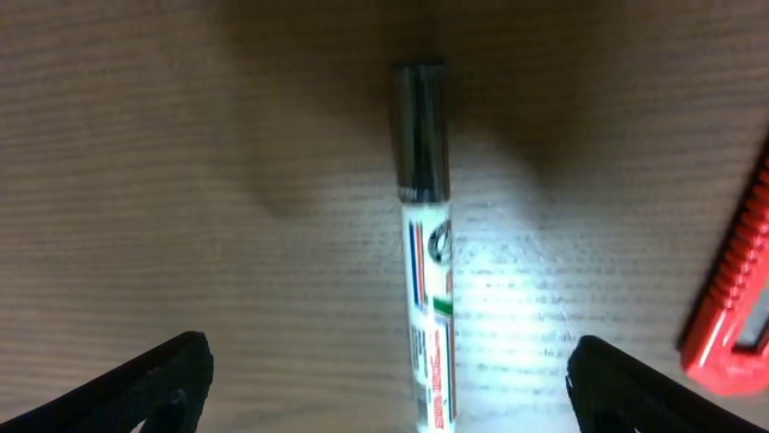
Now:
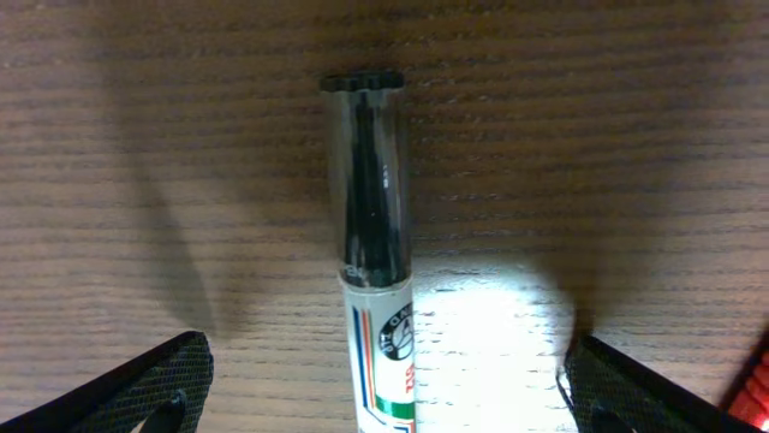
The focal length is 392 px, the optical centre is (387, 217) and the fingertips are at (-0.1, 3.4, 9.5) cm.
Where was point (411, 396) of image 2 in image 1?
[450, 296]
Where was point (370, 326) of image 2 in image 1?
[421, 235]
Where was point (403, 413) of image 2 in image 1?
[442, 309]
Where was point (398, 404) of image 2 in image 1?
[439, 301]
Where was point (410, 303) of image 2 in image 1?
[449, 219]
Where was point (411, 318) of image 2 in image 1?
[449, 230]
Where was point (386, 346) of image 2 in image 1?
[433, 251]
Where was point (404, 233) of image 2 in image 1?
[445, 164]
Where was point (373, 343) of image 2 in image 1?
[423, 249]
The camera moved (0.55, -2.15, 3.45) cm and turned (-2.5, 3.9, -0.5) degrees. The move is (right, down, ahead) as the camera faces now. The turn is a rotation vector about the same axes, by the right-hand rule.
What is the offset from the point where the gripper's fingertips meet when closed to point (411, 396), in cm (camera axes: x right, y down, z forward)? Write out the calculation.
Match in image 1: (450, 296)
Lens distortion: small
Corrected for the turn = (450, 296) rotated by (2.5, -3.9, 0.5) degrees = (422, 278)
Parallax in y = 278 − 396 = -118 px
Pixels from centre = 278 − 217 = 61 px
Depth = (focal length × move down − pixels from centre × move ahead) ÷ parallax = (392 × (-2.15) − 61 × 3.45) ÷ (-118) = (-842.8 − 210.45) ÷ (-118) = -1053.25 ÷ (-118) = 8.9 cm
Right of the camera = (x − centre x) × depth ÷ focal length = (411 − 387) × 8.9 ÷ 392 = 0.5 cm
Down from the camera = (y − centre y) × depth ÷ focal length = (396 − 217) × 8.9 ÷ 392 = 4.1 cm
Offset = (right, down, depth) − fingertips = (0.5, 4.1, 8.9) − (-0.1, 3.4, 9.5) = (0.6, 0.7, -0.6) cm
Between the fingers? yes
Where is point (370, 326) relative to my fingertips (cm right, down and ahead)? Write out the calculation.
Match in image 1: (421, 235)
Lens distortion: small
Corrected for the turn = (421, 235) rotated by (2.5, -3.9, 0.5) degrees = (394, 218)
Parallax in y = 218 − 326 = -108 px
Pixels from centre = 218 − 217 = 1 px
Depth = (focal length × move down − pixels from centre × move ahead) ÷ parallax = (392 × (-2.15) − 1 × 3.45) ÷ (-108) = (-842.8 − 3.45) ÷ (-108) = -846.25 ÷ (-108) = 7.8 cm
Right of the camera = (x − centre x) × depth ÷ focal length = (370 − 387) × 7.8 ÷ 392 = -0.3 cm
Down from the camera = (y − centre y) × depth ÷ focal length = (326 − 217) × 7.8 ÷ 392 = 2.2 cm
Offset = (right, down, depth) − fingertips = (-0.3, 2.2, 7.8) − (-0.1, 3.4, 9.5) = (-0.2, -1.2, -1.7) cm
Between the fingers? no
